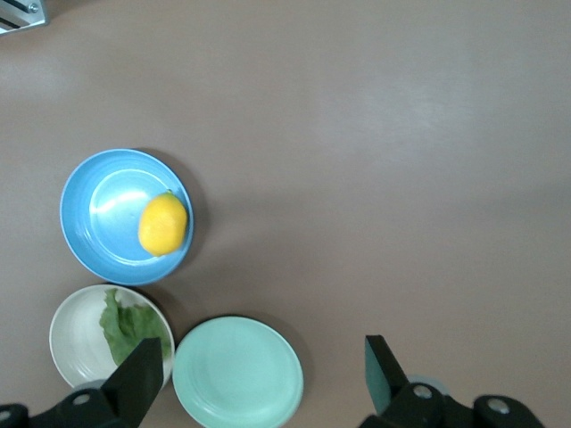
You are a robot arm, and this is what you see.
Q1. What depth does the camera see the lemon at 164,224 at? Answer in cm. Round it. Answer in a sentence.
A1. By my estimate, the lemon at 164,224 is 45 centimetres from the camera.

Q2. Does the lemon at 164,224 lie on the left-hand or right-hand side of the gripper? Answer in a sentence.
A2. Relative to my fingers, the lemon at 164,224 is on my left.

